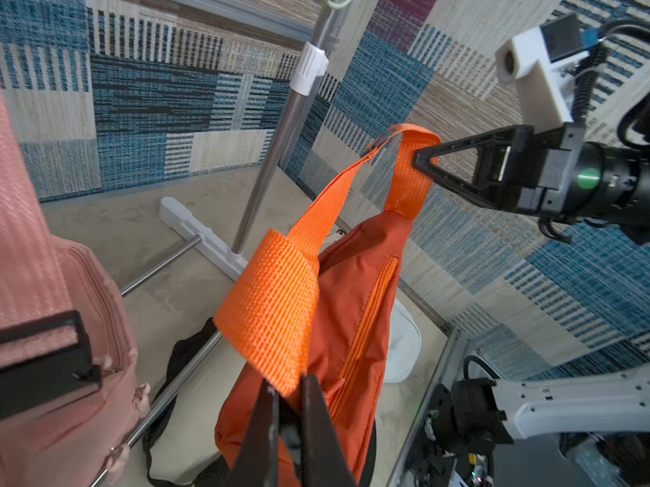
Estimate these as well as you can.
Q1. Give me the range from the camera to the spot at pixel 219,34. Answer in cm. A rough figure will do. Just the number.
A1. 51

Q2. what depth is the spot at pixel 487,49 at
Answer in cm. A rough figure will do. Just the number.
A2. 59

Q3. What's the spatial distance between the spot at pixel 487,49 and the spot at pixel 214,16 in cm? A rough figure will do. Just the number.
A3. 55

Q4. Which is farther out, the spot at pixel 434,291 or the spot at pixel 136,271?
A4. spot at pixel 434,291

